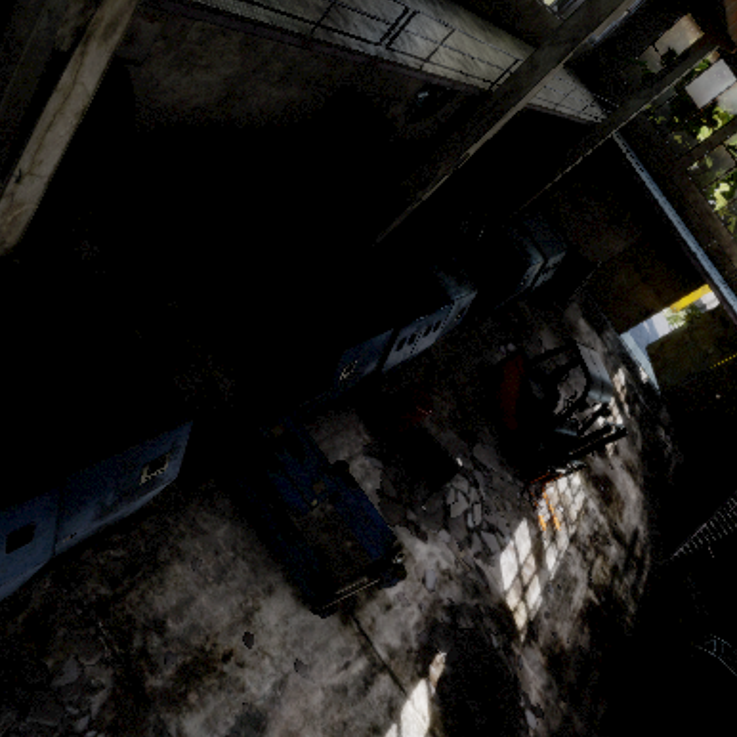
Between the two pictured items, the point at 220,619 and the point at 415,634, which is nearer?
the point at 220,619

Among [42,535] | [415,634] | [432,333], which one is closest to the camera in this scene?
[42,535]

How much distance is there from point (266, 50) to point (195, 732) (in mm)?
10376

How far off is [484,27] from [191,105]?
24.0 ft

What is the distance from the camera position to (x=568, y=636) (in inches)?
452

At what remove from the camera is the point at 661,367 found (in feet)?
82.6

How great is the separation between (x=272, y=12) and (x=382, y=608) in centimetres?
752

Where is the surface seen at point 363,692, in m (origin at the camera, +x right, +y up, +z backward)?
(-0.07, -4.25, -7.69)

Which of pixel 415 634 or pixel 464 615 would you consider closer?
pixel 415 634

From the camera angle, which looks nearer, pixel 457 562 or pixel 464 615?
pixel 464 615

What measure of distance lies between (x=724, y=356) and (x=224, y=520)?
21828 mm

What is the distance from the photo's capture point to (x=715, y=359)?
23.4 m

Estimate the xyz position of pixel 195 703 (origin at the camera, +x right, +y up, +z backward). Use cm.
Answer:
(-184, -357, -620)

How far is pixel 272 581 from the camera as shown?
25.1ft

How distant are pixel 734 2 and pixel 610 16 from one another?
6768mm

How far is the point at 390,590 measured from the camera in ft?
29.4

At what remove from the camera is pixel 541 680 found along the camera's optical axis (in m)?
10.3

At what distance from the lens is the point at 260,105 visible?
1221 cm

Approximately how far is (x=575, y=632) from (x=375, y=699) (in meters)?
5.70

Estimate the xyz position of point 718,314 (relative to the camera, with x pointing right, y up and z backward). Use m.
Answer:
(13.74, 2.04, -24.51)

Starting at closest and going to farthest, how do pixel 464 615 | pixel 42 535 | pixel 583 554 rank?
pixel 42 535 < pixel 464 615 < pixel 583 554

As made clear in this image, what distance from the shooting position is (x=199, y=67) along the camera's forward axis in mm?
10188

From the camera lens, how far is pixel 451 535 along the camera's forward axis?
10675mm
